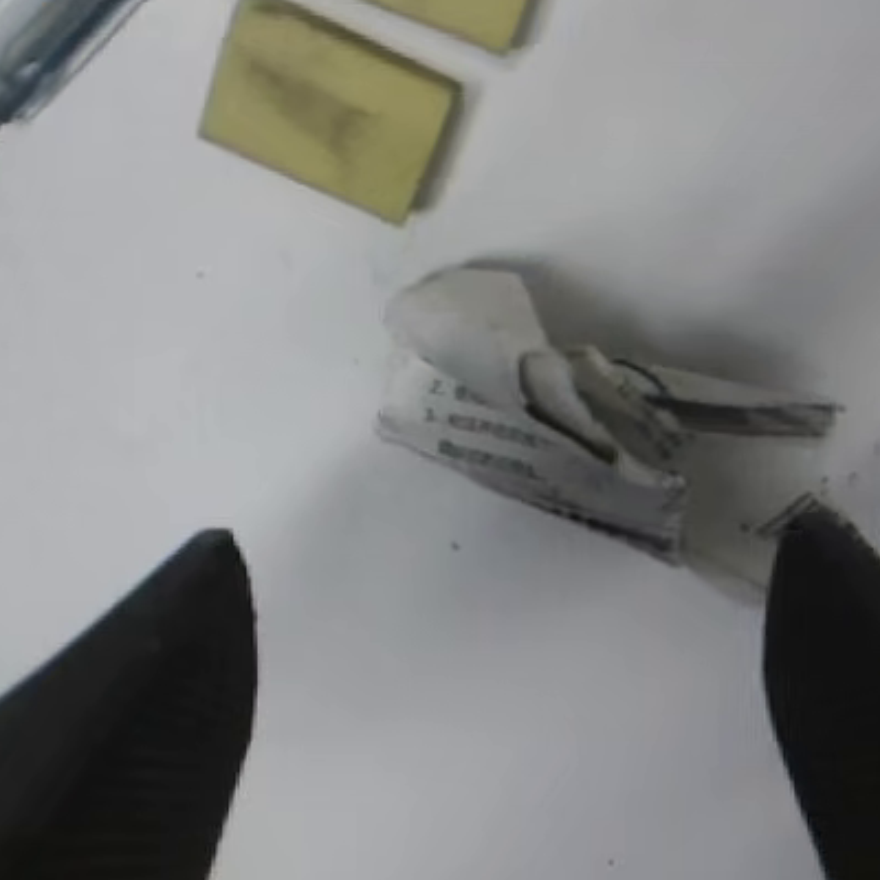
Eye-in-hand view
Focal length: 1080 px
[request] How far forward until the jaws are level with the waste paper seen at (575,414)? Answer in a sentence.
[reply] The approach-axis offset between the TCP and the waste paper seen at (575,414) is 1.0 inches.
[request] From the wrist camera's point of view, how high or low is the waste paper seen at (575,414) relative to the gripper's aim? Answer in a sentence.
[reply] The gripper's vertical error to the waste paper seen at (575,414), expressed in its own frame, is 0.5 inches up.
